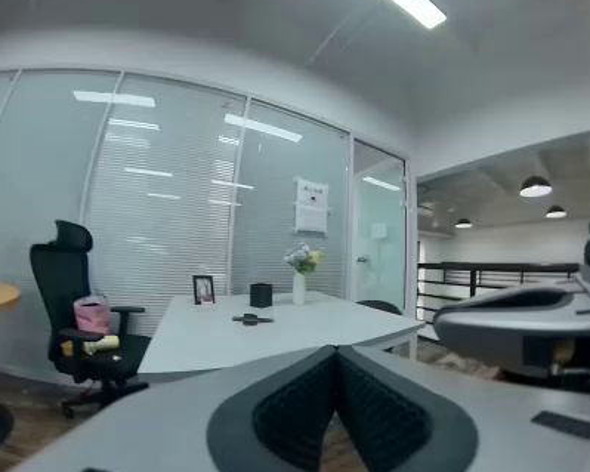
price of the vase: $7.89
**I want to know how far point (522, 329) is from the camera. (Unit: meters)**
0.07

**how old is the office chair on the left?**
i can't tell how old the chair is from a photo.

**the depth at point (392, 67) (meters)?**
2.30

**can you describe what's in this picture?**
it's an office with light-coloured desks holding a few small items, a chair on the left, glass partition walls with blinds, and a railing with hanging lamps beyond it on the right.

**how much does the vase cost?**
it costs $7.89

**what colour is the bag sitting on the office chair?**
the bag on the chair is pink.

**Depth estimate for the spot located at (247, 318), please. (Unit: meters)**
0.86

